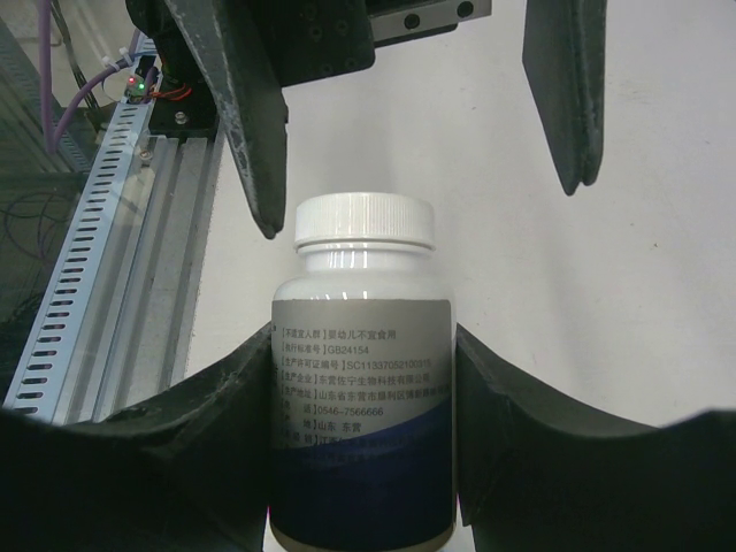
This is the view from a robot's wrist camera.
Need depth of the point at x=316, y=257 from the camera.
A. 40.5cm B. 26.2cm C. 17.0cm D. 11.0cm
D

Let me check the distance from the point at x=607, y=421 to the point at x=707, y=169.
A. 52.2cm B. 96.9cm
A

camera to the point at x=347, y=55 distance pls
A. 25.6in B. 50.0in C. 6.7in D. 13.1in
C

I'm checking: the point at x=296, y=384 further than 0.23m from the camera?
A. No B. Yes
A

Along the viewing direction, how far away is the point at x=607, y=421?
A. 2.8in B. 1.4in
A

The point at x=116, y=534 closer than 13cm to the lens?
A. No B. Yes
B

